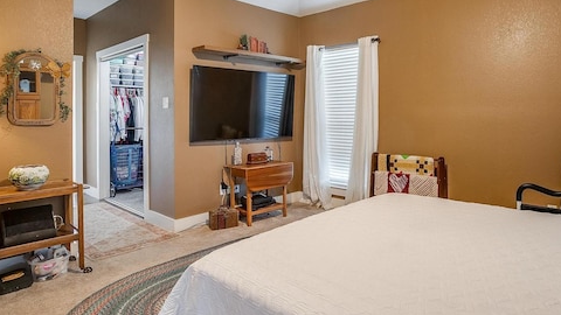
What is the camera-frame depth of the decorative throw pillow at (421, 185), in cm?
361.3
